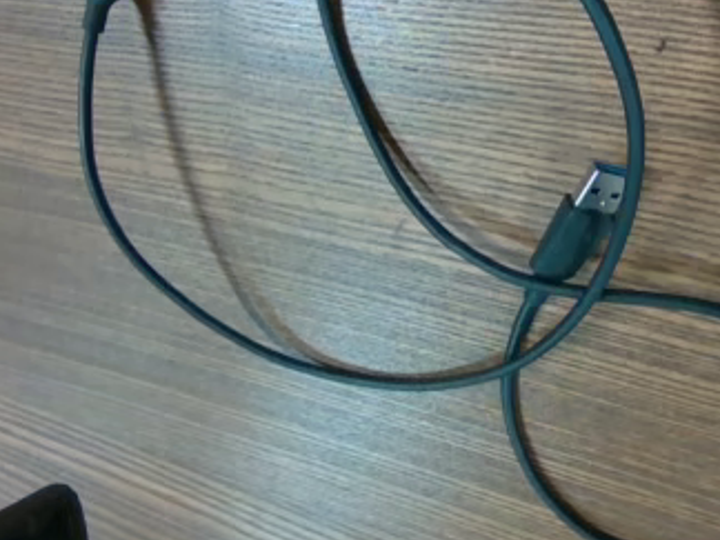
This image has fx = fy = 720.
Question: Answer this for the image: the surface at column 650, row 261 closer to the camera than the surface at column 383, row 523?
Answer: yes

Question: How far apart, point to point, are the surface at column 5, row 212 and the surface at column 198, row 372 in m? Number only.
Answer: 0.103

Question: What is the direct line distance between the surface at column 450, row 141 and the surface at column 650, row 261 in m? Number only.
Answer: 0.067

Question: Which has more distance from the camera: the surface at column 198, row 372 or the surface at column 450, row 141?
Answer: surface at column 198, row 372

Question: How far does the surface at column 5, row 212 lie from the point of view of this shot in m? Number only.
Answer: 0.306

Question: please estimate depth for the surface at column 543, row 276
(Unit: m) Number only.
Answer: 0.203

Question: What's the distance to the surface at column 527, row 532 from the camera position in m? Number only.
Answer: 0.247

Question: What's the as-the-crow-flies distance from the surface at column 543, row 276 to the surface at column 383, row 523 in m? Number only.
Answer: 0.128

